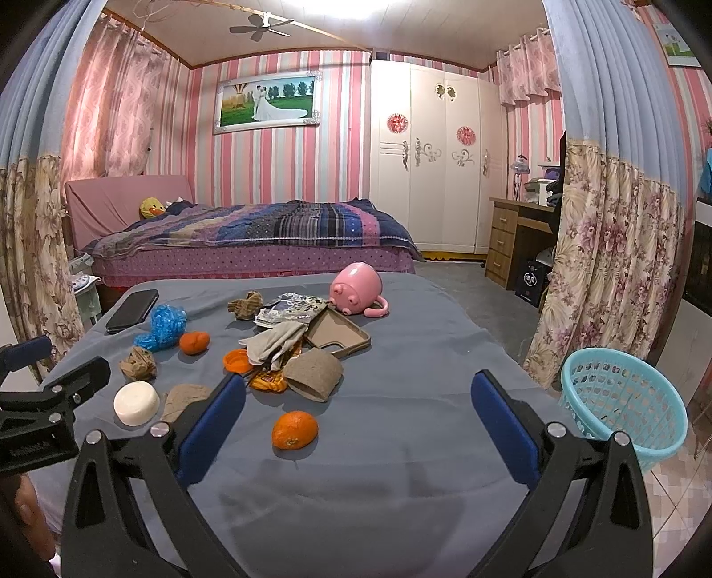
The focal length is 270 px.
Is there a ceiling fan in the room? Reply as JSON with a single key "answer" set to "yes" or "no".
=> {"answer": "yes"}
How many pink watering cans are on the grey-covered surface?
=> There is one pink watering can on the grey-covered surface.
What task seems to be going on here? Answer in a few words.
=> Clearing clutter off a table
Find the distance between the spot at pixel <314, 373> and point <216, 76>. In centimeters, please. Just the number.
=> 394.9
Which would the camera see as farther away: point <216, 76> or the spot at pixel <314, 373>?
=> point <216, 76>
